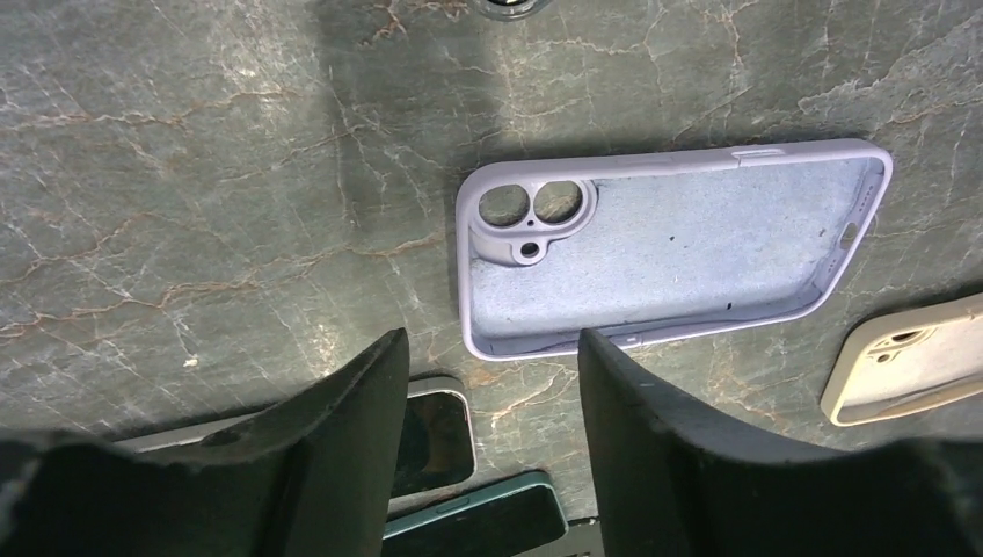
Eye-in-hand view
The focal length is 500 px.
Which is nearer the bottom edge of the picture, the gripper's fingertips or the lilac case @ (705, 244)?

the gripper's fingertips

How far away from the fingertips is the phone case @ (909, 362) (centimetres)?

24.4

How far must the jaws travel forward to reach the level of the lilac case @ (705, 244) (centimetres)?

4.7

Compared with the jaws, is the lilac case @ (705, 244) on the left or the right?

right

